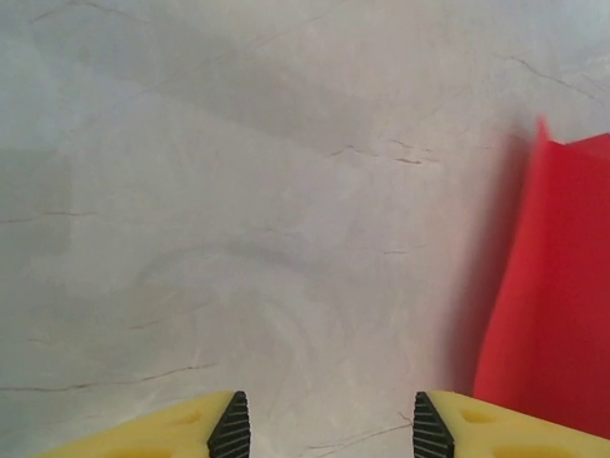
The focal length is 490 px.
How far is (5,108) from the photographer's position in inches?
3.59

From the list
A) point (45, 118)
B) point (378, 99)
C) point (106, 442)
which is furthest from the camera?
point (378, 99)

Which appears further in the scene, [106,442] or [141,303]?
[141,303]

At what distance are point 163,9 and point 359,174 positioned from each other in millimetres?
62

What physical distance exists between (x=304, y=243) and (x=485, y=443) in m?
0.07

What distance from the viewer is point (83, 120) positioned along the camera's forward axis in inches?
3.85

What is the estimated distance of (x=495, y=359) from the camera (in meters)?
0.17

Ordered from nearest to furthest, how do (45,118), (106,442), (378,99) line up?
(106,442) < (45,118) < (378,99)

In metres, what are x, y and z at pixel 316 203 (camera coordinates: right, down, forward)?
(0.003, -0.007, 0.127)

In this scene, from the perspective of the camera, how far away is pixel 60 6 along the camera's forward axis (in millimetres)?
95

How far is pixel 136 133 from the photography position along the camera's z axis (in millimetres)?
103

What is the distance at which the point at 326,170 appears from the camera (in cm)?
12.8

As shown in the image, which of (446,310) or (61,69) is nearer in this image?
(61,69)

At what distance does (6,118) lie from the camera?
9.1cm

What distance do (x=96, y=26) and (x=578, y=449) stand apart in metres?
0.11

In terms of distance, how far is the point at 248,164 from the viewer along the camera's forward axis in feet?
0.38

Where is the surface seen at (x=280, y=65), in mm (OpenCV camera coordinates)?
(-6, -40, 120)

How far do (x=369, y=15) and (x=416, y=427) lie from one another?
0.343 feet

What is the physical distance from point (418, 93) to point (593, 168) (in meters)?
0.08

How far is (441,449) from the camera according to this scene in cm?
7.4

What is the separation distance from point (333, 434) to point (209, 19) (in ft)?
0.36

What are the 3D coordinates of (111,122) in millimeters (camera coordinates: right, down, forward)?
(-39, -22, 101)

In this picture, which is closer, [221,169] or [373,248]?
[221,169]
